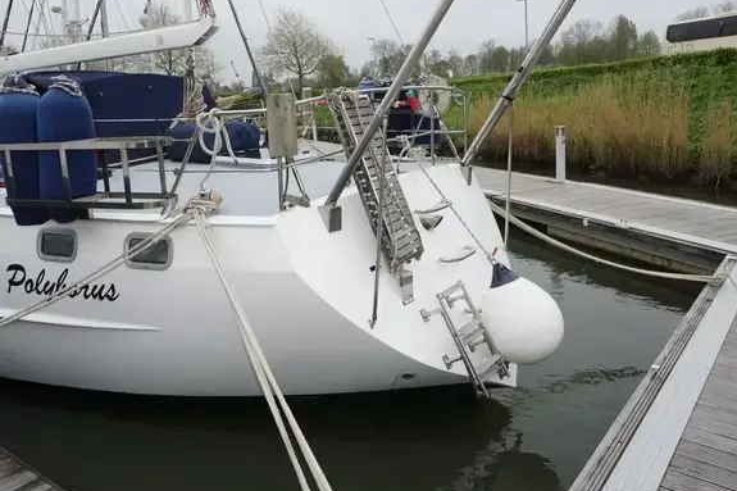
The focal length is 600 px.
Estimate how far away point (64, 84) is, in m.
3.897
